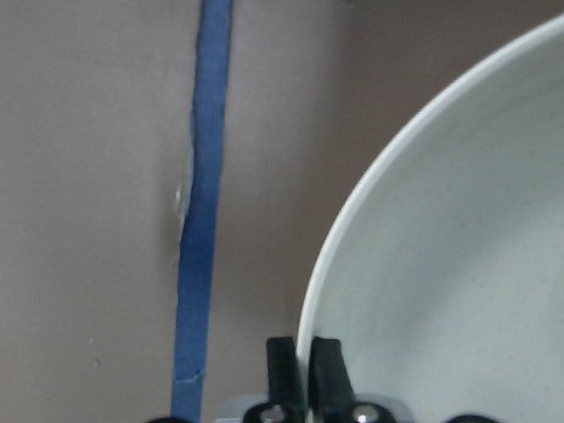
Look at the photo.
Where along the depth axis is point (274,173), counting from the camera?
~20.2 cm.
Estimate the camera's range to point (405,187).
~15.5 cm.
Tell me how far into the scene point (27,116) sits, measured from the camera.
~17.7 cm.
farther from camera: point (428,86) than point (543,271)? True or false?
True.
